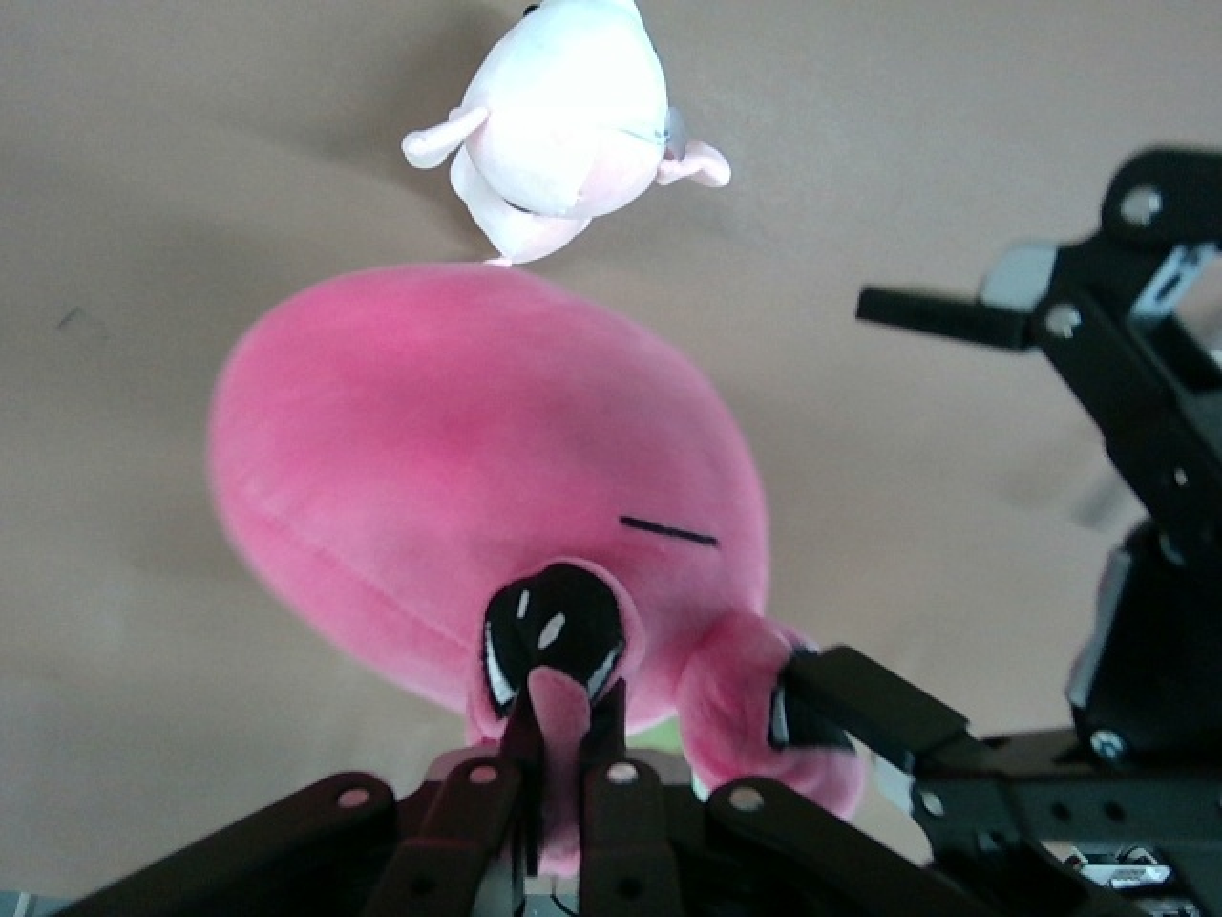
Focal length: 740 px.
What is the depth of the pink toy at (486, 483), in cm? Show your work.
Real size ~ 17.3 cm
Endpoints: (259, 323), (776, 687)
Apparent size = sqrt((776 - 259)**2 + (687 - 323)**2) = 632 px
Depth = focal length * real size / apparent size = 740 * 17.3 / 632 = 20.3 cm
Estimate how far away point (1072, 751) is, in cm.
22.6
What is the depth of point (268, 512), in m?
0.20
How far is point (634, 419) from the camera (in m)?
0.20
